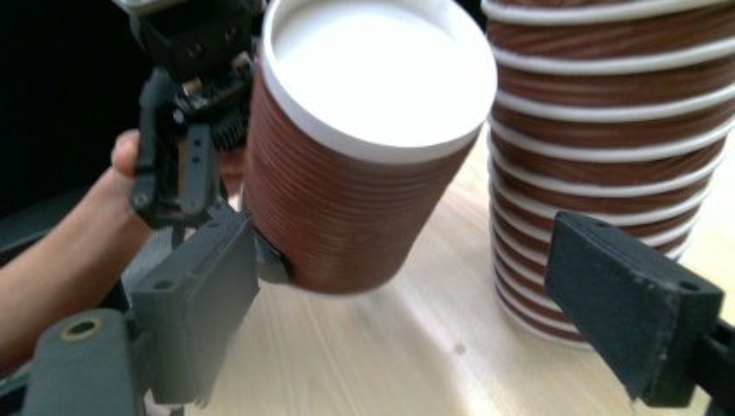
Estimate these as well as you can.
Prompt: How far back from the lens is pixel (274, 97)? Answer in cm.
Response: 9.6 cm

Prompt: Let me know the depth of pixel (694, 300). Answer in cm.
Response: 6.0 cm

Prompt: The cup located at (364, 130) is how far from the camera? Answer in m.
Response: 0.092 m

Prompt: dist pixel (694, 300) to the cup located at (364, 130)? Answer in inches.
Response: 2.8 in

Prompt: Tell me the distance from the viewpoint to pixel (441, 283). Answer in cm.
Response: 24.2 cm

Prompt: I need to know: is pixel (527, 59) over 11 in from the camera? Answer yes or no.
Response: no

